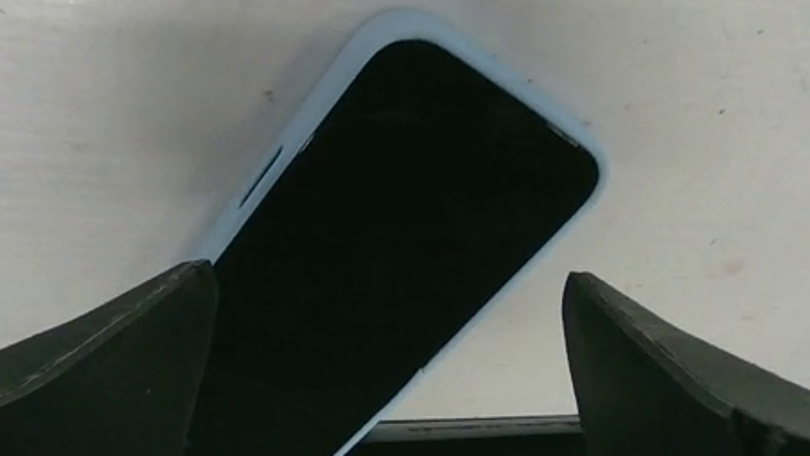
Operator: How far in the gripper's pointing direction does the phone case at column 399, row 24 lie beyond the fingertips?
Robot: 4.7 cm
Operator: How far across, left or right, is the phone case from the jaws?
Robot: 0.2 cm right
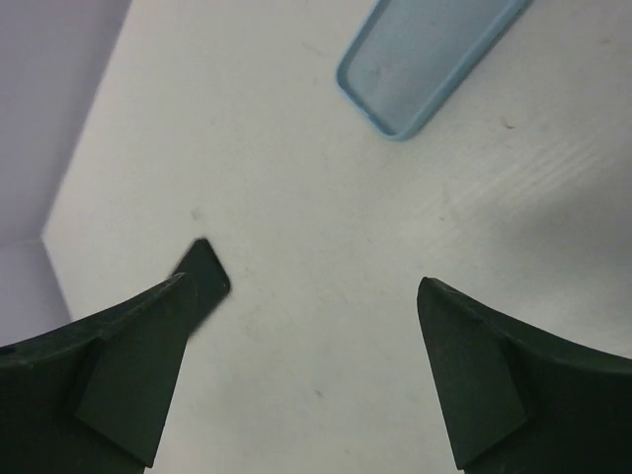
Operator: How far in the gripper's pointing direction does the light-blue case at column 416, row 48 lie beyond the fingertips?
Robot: 16.3 cm
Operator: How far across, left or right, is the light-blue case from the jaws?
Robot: 6.7 cm right
